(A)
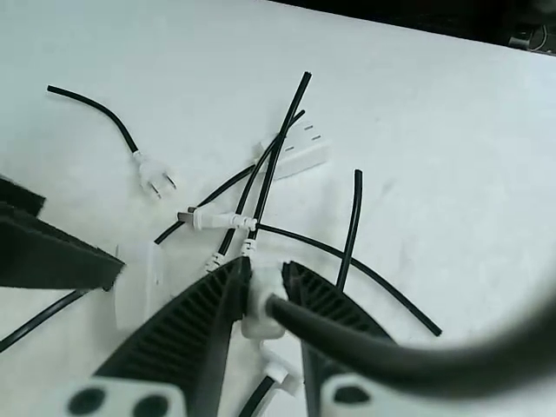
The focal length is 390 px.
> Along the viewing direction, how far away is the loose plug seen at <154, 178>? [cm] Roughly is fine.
28
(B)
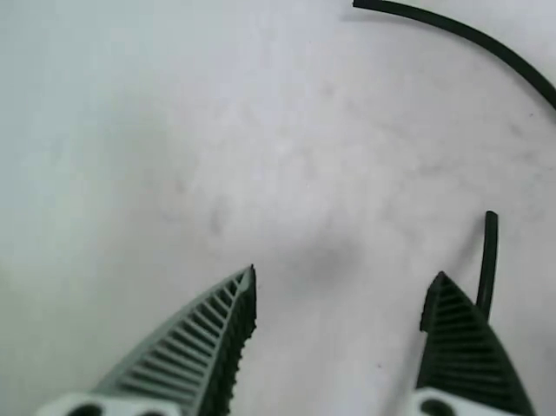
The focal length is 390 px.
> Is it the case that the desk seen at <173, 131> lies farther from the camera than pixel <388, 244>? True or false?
true
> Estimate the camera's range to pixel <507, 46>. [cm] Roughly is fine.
18
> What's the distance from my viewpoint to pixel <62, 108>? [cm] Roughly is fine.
23
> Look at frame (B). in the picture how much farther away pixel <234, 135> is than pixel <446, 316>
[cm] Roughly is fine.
9
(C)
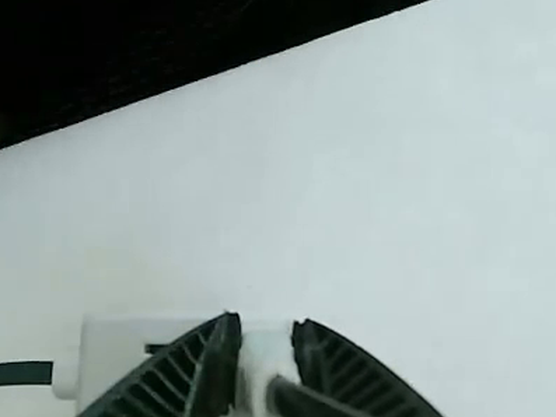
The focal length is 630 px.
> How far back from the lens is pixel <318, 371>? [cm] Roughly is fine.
11
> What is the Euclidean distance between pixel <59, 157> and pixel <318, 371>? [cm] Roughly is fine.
25
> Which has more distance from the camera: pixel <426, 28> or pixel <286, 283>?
pixel <426, 28>
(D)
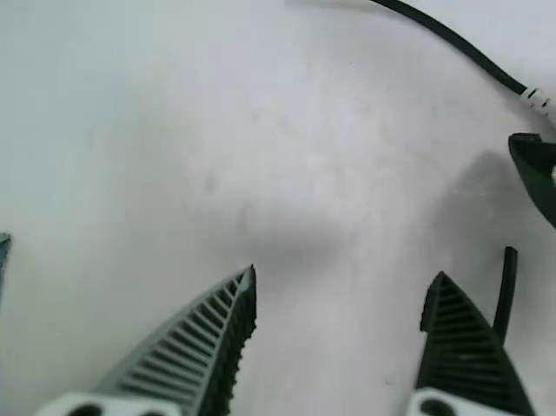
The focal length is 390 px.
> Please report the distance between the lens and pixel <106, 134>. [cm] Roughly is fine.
22
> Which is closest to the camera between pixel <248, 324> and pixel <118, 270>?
pixel <248, 324>
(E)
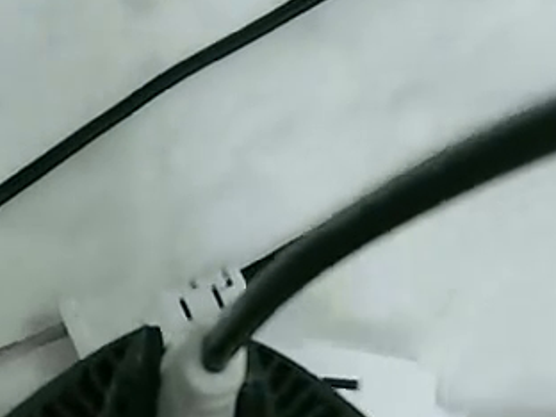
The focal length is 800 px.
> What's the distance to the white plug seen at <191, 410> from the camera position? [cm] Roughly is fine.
12
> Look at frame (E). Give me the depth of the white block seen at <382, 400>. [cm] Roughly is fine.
16
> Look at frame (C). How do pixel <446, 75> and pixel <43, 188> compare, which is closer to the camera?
pixel <446, 75>
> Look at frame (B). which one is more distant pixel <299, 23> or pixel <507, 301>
pixel <299, 23>
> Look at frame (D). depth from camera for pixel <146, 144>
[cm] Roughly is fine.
22
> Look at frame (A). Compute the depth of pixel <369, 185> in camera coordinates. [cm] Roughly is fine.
29
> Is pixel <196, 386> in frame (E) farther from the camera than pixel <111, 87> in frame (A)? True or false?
false
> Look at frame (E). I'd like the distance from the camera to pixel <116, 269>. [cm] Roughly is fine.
18
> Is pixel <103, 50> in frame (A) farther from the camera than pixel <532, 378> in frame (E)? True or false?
true
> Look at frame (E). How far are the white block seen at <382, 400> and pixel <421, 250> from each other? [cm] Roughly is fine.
4
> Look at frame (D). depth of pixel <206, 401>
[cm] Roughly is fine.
8
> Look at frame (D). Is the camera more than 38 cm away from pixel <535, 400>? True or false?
false
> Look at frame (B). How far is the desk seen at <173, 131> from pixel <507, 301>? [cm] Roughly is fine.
17
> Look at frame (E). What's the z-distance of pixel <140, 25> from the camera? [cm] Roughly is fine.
20
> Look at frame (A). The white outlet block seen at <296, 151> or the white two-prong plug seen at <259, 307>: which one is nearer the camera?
white two-prong plug
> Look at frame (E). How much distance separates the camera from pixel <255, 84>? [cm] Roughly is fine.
20
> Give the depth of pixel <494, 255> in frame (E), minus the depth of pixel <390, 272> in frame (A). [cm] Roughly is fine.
-7
